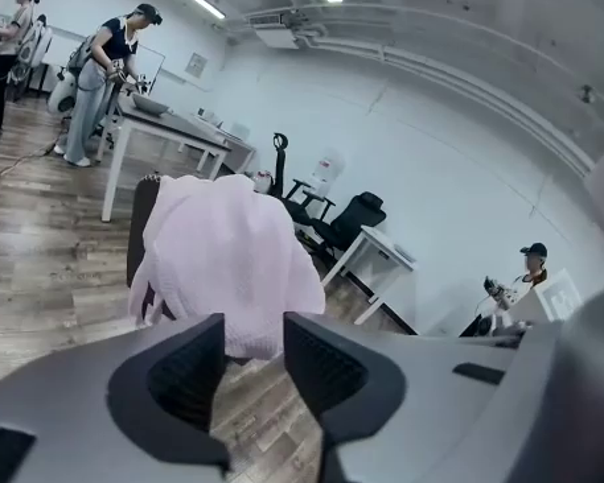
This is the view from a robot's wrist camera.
<question>Taking depth into account, what's the distance between point [387, 137] and point [370, 145]?
Options: 0.52 m | 0.25 m</question>
<answer>0.25 m</answer>
<question>What is the distance between point [110, 238] and point [405, 193], measured point to point?
Options: 4.19 m | 2.92 m</question>
<answer>2.92 m</answer>
<question>Quick check: how far is point [315, 49] from point [150, 289]?
Options: 2.09 m | 1.00 m | 4.37 m</question>
<answer>4.37 m</answer>
<question>is point [370, 145] further away than 1.5 m from cam
Options: Yes | No</question>
<answer>Yes</answer>
<question>Looking at this photo, what's the depth of point [150, 289]?
Options: 0.46 m | 0.26 m | 1.45 m | 0.82 m</question>
<answer>0.26 m</answer>
<question>Guess how far point [110, 238] is from the lens.
Options: 1.88 m | 0.85 m | 1.26 m</question>
<answer>0.85 m</answer>
<question>From the camera, how far is point [315, 49]?
Options: 4.21 m | 2.74 m</question>
<answer>2.74 m</answer>
<question>what's the gap in depth from point [204, 292] to point [405, 193]
Options: 1.35 m | 2.23 m</question>
<answer>2.23 m</answer>
